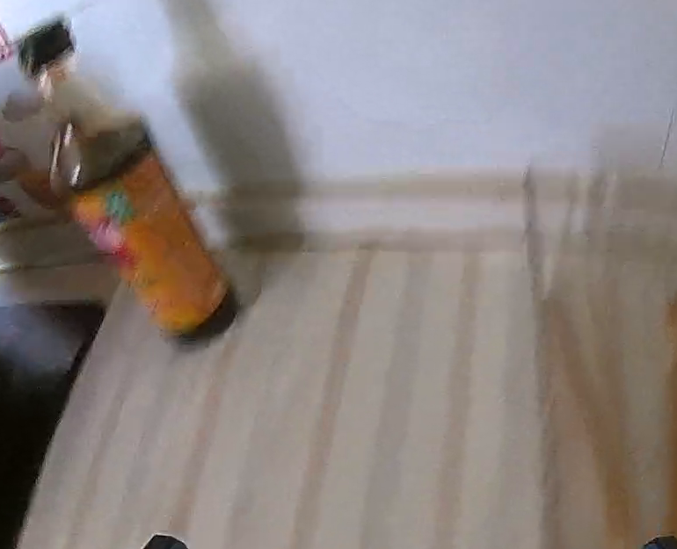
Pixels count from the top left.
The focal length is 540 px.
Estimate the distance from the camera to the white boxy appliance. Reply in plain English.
I can't spot any white boxy appliance.

Less than 6.6 inches between the lens and the spot at pixel (x=359, y=228)?
no

what is distance between the orange sauce bottle at pixel (x=153, y=243) and the spot at pixel (x=219, y=61)
Reply in plain English.
The vector from the orange sauce bottle at pixel (x=153, y=243) to the spot at pixel (x=219, y=61) has a length of 5.0 inches.

Please report the distance between the lens and the spot at pixel (x=210, y=43). Reply in plain English.
In this image, the depth of the spot at pixel (x=210, y=43) is roughly 12.7 inches.

